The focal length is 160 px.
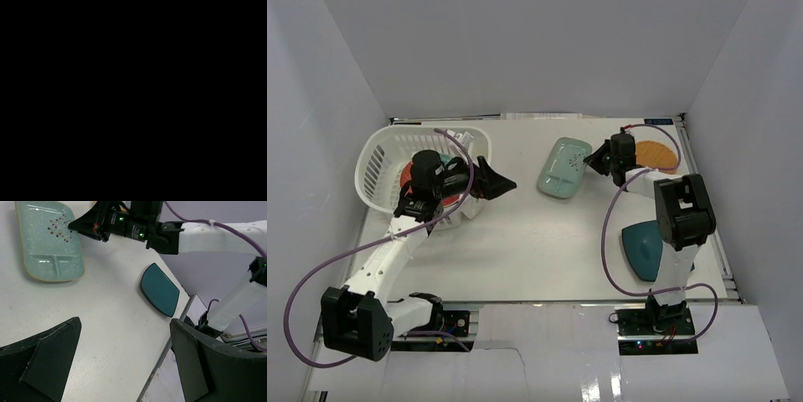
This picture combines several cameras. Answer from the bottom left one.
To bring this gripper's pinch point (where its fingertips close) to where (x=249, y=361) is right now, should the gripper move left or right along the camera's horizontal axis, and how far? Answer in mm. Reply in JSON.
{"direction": "right", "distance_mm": 42}

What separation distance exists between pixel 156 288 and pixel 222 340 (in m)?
0.51

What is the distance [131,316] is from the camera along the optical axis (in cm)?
50.8

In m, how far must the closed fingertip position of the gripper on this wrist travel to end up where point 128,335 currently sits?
0.33

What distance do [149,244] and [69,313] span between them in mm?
250

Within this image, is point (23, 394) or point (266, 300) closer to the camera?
point (23, 394)

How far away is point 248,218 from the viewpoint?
581 mm

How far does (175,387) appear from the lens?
0.51 metres

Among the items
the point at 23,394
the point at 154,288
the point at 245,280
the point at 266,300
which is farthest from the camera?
the point at 266,300

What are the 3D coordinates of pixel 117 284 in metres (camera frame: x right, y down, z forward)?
(-0.041, -0.057, 0.521)

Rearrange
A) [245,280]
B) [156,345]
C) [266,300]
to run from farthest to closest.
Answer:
[266,300]
[156,345]
[245,280]

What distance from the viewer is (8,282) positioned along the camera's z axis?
0.33m

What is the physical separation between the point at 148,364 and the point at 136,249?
43.6 centimetres

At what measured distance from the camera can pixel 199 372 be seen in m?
0.09

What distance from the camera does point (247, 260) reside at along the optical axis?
64.7 centimetres

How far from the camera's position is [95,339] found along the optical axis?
0.41 metres

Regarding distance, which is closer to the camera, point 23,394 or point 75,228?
point 23,394

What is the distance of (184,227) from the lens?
1.194 ft

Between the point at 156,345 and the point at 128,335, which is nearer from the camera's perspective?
the point at 128,335

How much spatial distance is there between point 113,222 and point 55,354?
1.217ft

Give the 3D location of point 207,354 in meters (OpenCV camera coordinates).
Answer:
(0.036, 0.024, 0.077)

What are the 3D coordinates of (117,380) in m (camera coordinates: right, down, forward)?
(-0.033, 0.188, 0.400)

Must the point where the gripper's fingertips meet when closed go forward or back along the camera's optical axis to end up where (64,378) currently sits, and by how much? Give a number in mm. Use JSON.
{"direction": "back", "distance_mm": 31}

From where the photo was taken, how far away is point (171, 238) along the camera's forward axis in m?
0.37

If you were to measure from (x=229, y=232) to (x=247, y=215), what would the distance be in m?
0.37

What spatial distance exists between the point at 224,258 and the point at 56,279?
0.66 meters

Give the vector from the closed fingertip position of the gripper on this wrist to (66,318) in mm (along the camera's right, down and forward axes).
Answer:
(-142, 19, 231)
